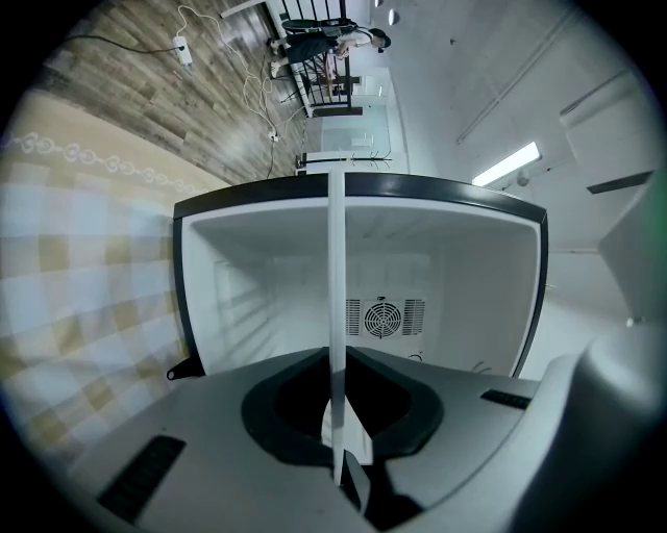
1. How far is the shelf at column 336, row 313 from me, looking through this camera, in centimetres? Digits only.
8.5
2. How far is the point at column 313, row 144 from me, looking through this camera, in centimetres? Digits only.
287.6
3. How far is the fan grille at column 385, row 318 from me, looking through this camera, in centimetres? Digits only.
23.0
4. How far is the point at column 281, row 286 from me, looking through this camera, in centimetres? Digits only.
24.8
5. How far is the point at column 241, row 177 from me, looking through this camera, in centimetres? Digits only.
124.9
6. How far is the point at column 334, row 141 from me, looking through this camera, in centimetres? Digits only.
286.0
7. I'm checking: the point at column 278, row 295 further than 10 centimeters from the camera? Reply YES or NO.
YES.
